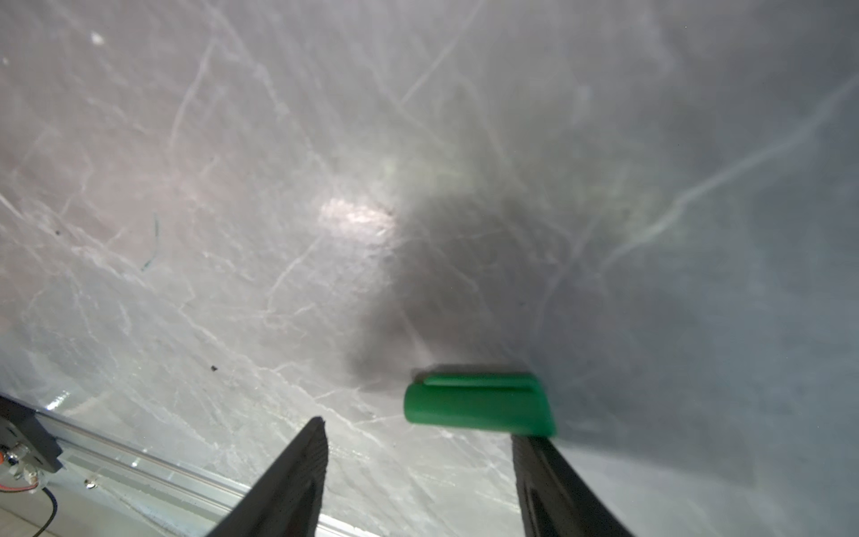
Input: How long does the short green pen cap measure from end to end? Answer in a sentence.
Output: It comes to about 42 mm.
Input: the depth at the short green pen cap? Tell me briefly.
Output: Maybe 87 mm.
